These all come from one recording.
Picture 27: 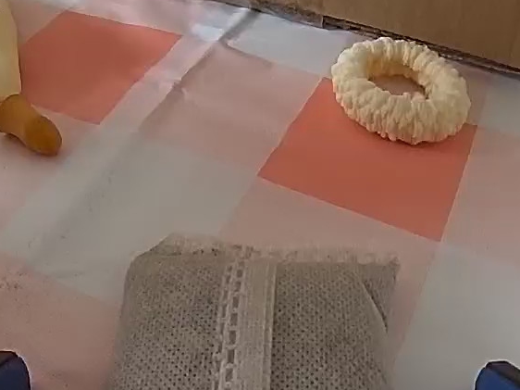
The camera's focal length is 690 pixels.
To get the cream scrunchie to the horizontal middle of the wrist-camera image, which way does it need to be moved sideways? left
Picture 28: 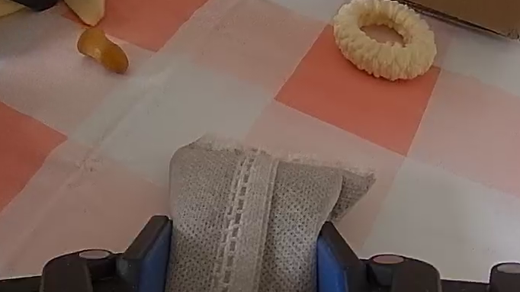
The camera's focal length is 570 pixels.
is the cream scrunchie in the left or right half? right
